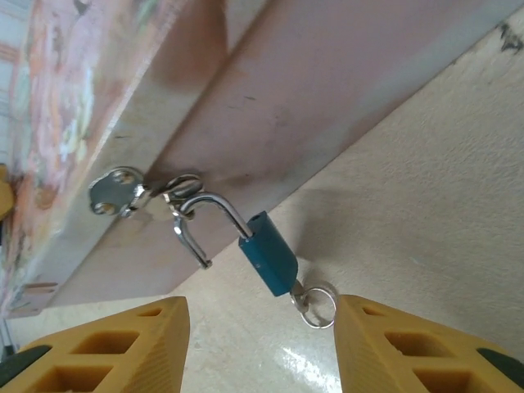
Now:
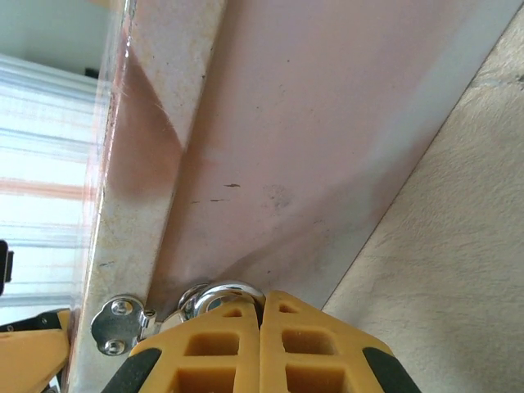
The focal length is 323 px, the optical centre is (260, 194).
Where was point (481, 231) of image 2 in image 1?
[365, 153]
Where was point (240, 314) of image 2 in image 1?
on the gripper
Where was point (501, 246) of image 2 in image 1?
[373, 163]
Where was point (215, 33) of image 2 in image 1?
out of view
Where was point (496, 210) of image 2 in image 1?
[378, 140]
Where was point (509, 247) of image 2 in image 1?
[376, 165]
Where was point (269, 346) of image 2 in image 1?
on the gripper
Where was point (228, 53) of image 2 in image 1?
out of view
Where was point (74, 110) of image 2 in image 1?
out of view
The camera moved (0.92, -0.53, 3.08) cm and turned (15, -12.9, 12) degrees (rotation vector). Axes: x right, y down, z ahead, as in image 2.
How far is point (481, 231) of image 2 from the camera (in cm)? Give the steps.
Match in image 1: (365, 153)
Lens distortion: small
Without the rotation = (365, 153) rotated by (-15, 12.9, -12) degrees = (449, 207)
Parallax in x = 449 − 481 = -32 px
Pixels from centre = 449 − 260 = 189 px
Depth = (focal length × move right − pixels from centre × move ahead) / parallax = (323 × 0.92 − 189 × 3.08) / (-32) = (297.16 − 582.12) / (-32) = -284.96 / (-32) = 8.9 cm
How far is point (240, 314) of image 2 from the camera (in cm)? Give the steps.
Match in image 1: it moves with the camera, so can't triangulate
Depth by eye ≈ 8.1 cm
